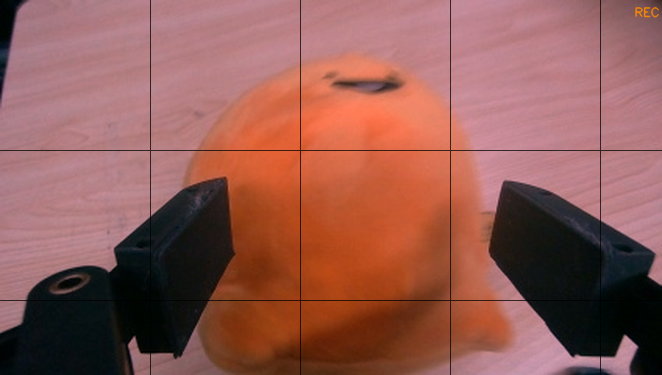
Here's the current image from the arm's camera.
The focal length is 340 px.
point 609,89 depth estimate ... 254 millimeters
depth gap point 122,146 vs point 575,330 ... 166 millimeters
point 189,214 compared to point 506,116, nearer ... point 189,214
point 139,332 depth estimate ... 70 millimeters
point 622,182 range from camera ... 216 millimeters
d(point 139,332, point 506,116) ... 254 millimeters
